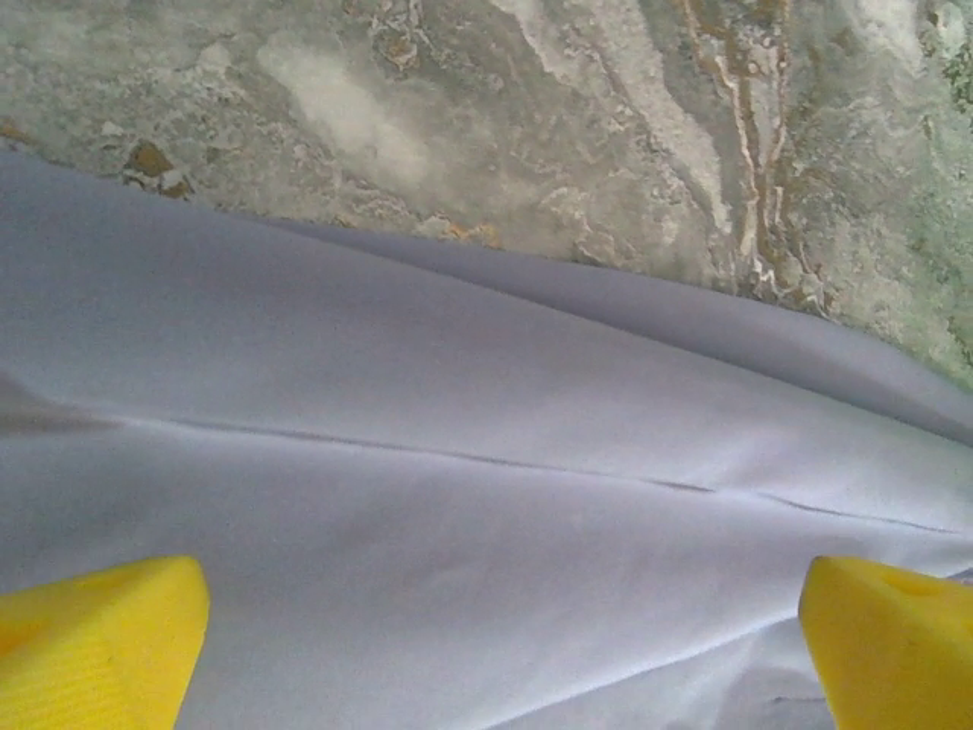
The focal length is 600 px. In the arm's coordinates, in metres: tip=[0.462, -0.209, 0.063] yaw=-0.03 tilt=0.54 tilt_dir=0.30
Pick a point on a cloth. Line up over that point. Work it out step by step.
Cloth: pixel (478, 487)
Where the gripper would land: (419, 498)
Gap right in the picture ≈ 0.013 m
Gap up in the picture ≈ -0.001 m
Picture right, in the arm's axes = (cos(yaw), sin(yaw)) = (cos(-0.03), sin(-0.03)) = (1.000, -0.030)
Picture up, in the arm's axes = (-sin(yaw), cos(yaw)) = (0.030, 1.000)
Move = gap right * picture right + gap up * picture up = 0.013 * (1.000, -0.030) + (-0.001) * (0.030, 1.000) = (0.013, -0.001) m
Target = tip + move = (0.462, -0.209) + (0.013, -0.001) = (0.475, -0.210) m
Distance to move = sqrt(0.013^2 + (-0.001)^2) = 0.013 m
Lined up to begin with (within 0.02 m)? 0.013 < 0.02, so yes
